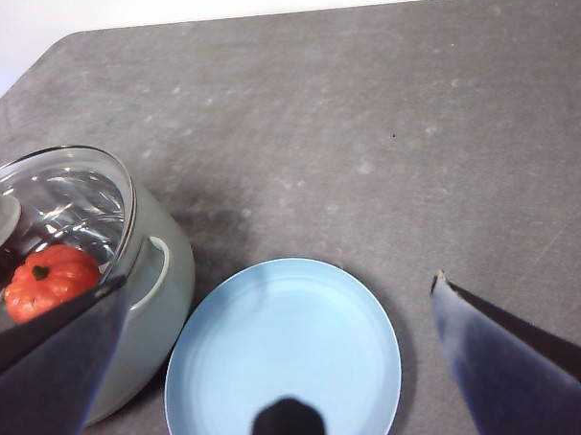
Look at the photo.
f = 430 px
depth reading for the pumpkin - 374 mm
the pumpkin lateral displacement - 199 mm to the left
